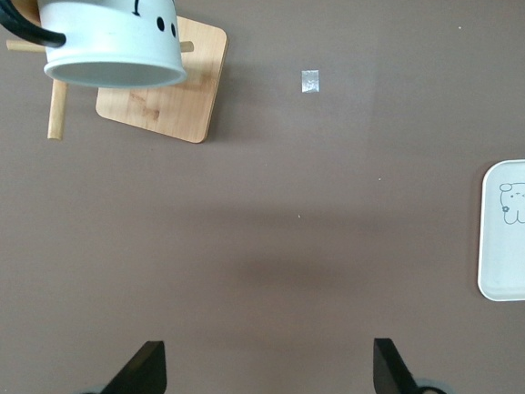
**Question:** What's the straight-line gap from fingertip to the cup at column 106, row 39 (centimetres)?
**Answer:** About 20.9 centimeters straight-line.

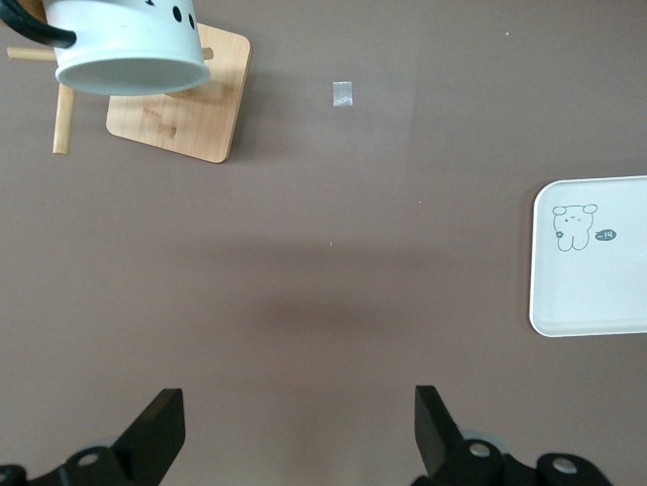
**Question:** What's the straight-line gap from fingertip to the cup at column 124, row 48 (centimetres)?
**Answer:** About 21.4 centimeters straight-line.

